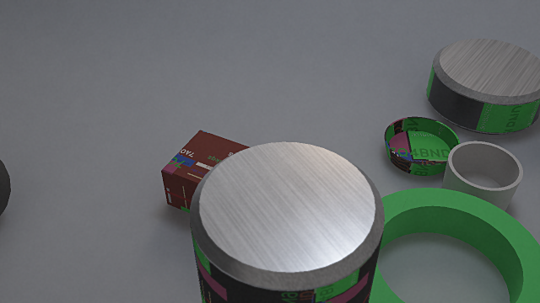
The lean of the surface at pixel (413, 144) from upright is 90 degrees.
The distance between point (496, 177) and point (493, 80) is 8 cm.
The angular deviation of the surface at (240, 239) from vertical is 90 degrees.
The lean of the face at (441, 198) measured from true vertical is 90 degrees.
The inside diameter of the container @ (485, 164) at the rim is 4 cm.
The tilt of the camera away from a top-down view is 48 degrees.
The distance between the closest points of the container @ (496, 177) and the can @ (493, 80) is 4 cm.
